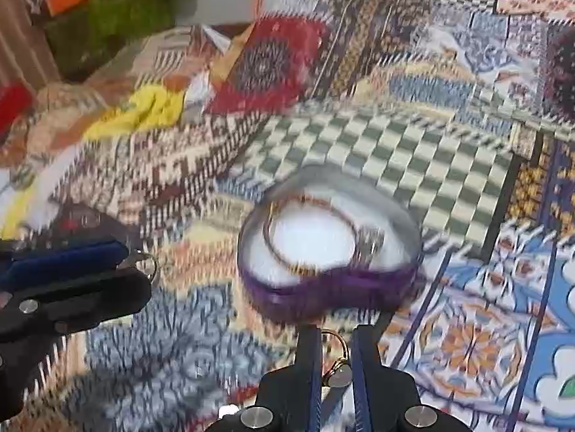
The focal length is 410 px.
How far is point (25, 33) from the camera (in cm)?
126.3
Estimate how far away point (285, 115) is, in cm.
34.5
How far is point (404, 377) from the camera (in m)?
0.10
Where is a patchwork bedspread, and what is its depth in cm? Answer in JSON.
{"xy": [569, 309], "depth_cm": 20.7}
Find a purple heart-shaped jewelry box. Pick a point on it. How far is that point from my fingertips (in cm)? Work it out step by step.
Where the fingertips would meet: pixel (331, 350), depth ~ 12.9 cm
Purple heart-shaped jewelry box: pixel (347, 285), depth ~ 21.0 cm
Forward = object depth - fingertip depth = 21.0 - 12.9 = 8.1 cm
Right of the fingertips ~ 0.9 cm
Down from the fingertips ~ -1.2 cm
Total distance = sqrt(forward**2 + right**2 + down**2) = sqrt(8.1**2 + 0.9**2 + (-1.2)**2) = 8.2 cm
